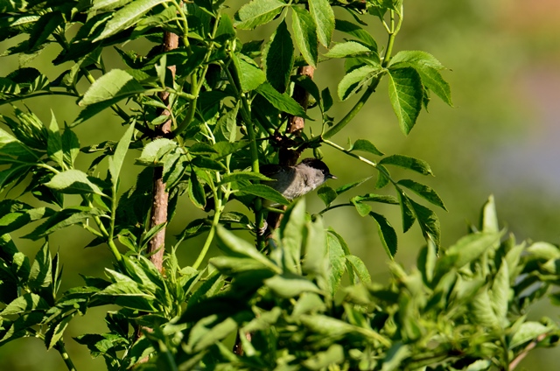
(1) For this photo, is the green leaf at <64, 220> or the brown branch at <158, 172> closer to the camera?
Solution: the green leaf
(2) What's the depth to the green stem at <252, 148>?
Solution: 116.8 cm
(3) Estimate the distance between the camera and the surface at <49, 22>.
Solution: 107.6 cm
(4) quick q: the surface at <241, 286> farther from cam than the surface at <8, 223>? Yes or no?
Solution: no
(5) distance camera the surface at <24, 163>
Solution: 106.8 cm
